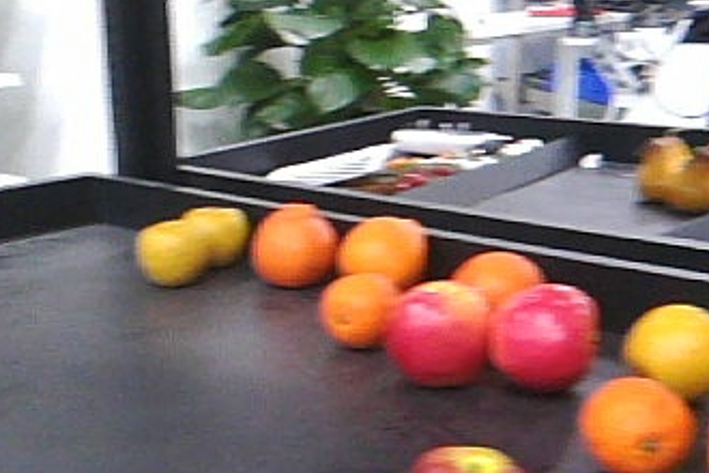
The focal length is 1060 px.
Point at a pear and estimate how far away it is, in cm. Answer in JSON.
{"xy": [664, 155], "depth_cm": 156.1}
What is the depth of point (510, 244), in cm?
113.3
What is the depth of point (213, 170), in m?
1.558
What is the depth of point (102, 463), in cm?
80.1
